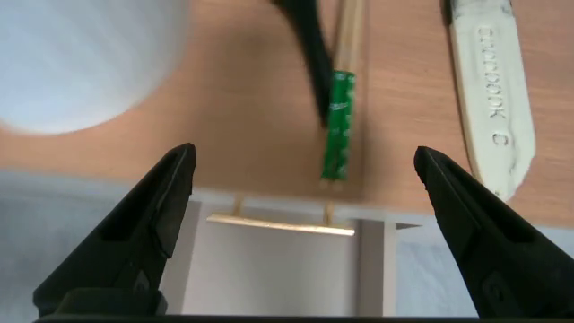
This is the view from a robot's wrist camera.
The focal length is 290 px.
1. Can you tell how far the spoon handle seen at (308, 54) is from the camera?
approximately 0.216 m
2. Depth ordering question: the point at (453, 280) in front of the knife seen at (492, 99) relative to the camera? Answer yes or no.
no
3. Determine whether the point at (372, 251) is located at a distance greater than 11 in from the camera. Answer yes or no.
yes
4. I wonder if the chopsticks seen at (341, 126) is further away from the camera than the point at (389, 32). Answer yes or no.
no
